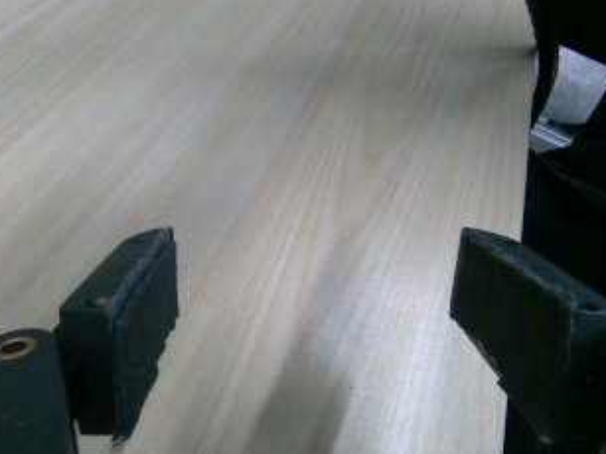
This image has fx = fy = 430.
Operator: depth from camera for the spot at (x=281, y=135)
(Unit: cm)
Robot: About 17.7 centimetres.
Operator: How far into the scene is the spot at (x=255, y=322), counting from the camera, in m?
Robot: About 0.135 metres.
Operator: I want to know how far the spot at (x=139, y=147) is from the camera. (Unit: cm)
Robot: About 15.7 centimetres.
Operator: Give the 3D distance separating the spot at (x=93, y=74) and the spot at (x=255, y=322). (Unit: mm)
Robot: About 120 millimetres.
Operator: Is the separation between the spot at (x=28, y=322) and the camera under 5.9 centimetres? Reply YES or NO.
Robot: NO.
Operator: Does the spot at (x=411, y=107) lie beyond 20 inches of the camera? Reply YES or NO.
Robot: NO.
